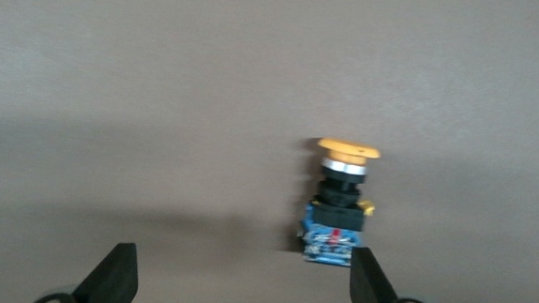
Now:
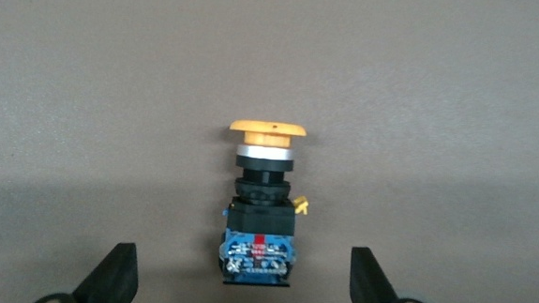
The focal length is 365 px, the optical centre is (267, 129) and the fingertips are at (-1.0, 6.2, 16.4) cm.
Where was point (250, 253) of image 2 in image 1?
[328, 241]
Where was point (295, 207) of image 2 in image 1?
[364, 210]
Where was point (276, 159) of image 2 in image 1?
[354, 173]
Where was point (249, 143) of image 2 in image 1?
[333, 159]
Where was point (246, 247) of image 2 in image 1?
[325, 237]
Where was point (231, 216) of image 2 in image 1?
[316, 212]
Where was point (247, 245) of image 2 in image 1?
[327, 235]
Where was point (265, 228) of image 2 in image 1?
[341, 224]
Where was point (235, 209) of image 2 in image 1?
[320, 208]
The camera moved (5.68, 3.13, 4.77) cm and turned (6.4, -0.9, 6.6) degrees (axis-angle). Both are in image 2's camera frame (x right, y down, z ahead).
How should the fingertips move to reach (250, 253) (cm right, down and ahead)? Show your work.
Match in image 1: (328, 241)
Lens distortion: small
Without the rotation = (328, 241) rotated by (-6.4, 0.9, -6.6) degrees = (352, 279)
Disparity in x = 352 − 250 = 102 px
Pixels from centre = 352 − 267 = 85 px
Depth = (focal length × move right − pixels from centre × move ahead) / disparity = (365 × 5.68 − 85 × 4.77) / 102 = (2073.2 − 405.45) / 102 = 1667.75 / 102 = 16.4 cm
Right of the camera = (x − centre x) × depth / focal length = (250 − 267) × 16.4 / 365 = -0.8 cm
Down from the camera = (y − centre y) × depth / focal length = (253 − 129) × 16.4 / 365 = 5.6 cm
From the fingertips = (right, down, depth) − fingertips = (-0.8, 5.6, 16.4) − (-1.0, 6.2, 16.4) = (0.2, -0.6, 0.0) cm
Would the fingertips close on that exact spot? yes
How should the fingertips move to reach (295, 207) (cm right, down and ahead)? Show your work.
Match in image 1: (364, 210)
Lens distortion: small
Without the rotation = (364, 210) rotated by (-6.4, 0.9, -6.6) degrees = (385, 242)
Disparity in x = 385 − 295 = 90 px
Pixels from centre = 385 − 267 = 118 px
Depth = (focal length × move right − pixels from centre × move ahead) / disparity = (365 × 5.68 − 118 × 4.77) / 90 = (2073.2 − 562.86) / 90 = 1510.34 / 90 = 16.8 cm
Right of the camera = (x − centre x) × depth / focal length = (295 − 267) × 16.8 / 365 = 1.3 cm
Down from the camera = (y − centre y) × depth / focal length = (207 − 129) × 16.8 / 365 = 3.6 cm
From the fingertips = (right, down, depth) − fingertips = (1.3, 3.6, 16.8) − (-1.0, 6.2, 16.4) = (2.3, -2.6, 0.4) cm
Would the fingertips close on that exact spot? no
